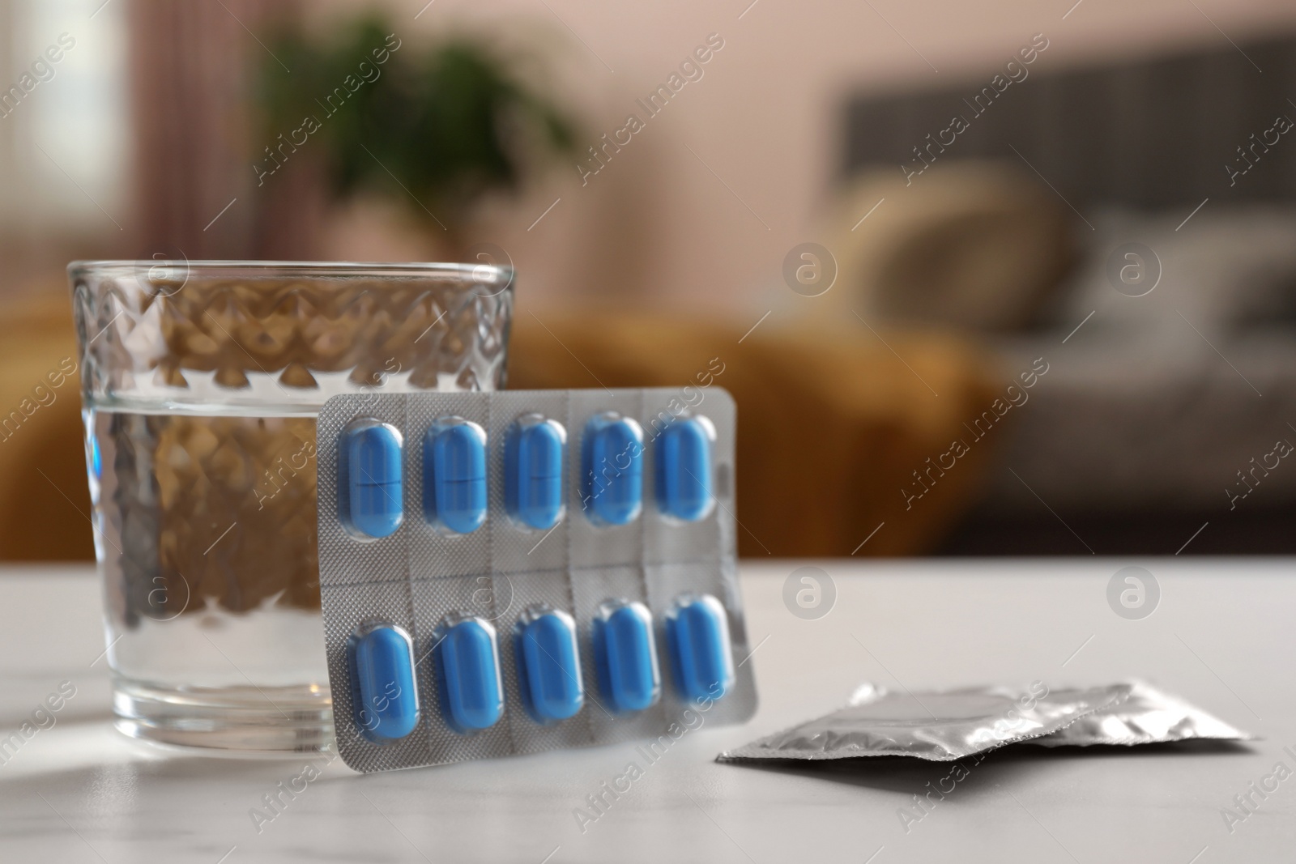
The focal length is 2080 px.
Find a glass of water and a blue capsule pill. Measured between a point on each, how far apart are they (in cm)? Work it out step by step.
Glass of water: at (243, 466), depth ~ 37.2 cm
Blue capsule pill: at (384, 684), depth ~ 35.3 cm
Gap in the image plane ~ 4.6 cm
Depth gap = 37.2 - 35.3 = 1.9 cm
Total distance = sqrt(gap in the image plane**2 + depth gap**2) = sqrt(4.6**2 + 1.9**2) = 5.0 cm
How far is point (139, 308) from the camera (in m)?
0.374
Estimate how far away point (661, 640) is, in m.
0.392
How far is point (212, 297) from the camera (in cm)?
37.1
